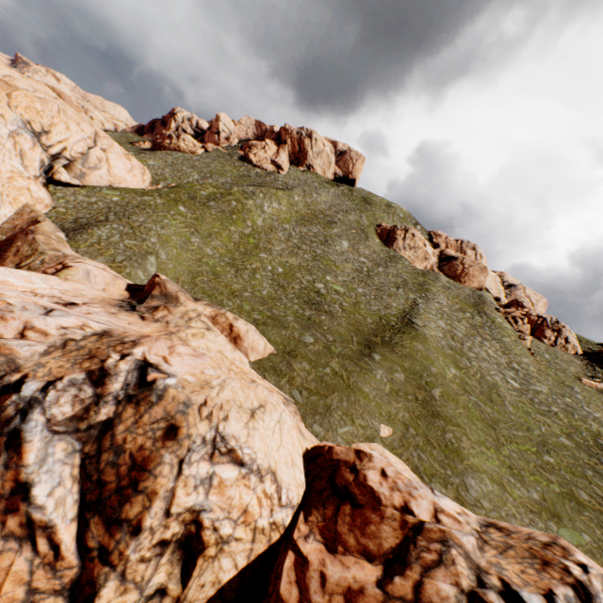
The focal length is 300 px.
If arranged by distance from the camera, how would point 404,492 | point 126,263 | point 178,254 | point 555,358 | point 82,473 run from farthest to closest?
point 555,358, point 178,254, point 126,263, point 404,492, point 82,473

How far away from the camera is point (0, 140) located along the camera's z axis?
25625mm

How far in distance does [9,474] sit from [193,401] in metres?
4.96

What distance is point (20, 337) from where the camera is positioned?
11.5 meters

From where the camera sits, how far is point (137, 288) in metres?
24.8

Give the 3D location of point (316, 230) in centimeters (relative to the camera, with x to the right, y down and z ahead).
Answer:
(269, -1312, 5562)

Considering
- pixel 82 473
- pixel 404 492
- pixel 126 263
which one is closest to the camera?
pixel 82 473

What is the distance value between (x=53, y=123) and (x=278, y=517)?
4034cm

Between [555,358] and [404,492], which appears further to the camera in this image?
[555,358]

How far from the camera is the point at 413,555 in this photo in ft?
31.7

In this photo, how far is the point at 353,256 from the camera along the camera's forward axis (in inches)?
2084

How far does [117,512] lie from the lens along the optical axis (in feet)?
28.9

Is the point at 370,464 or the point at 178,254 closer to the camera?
the point at 370,464

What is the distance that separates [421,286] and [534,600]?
1751 inches

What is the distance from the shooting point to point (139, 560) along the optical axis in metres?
8.58

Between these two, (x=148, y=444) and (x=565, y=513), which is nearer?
(x=148, y=444)

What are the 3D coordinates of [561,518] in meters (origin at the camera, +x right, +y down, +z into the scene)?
(15.75, 13.18, 18.30)

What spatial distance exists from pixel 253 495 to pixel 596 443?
33496 mm

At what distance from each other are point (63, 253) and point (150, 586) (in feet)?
77.2

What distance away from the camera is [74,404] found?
9.89 meters

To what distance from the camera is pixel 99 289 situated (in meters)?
22.1

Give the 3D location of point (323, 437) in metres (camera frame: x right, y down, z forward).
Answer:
(1.35, 8.30, 18.38)

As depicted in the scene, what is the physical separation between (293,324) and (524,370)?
29785 millimetres
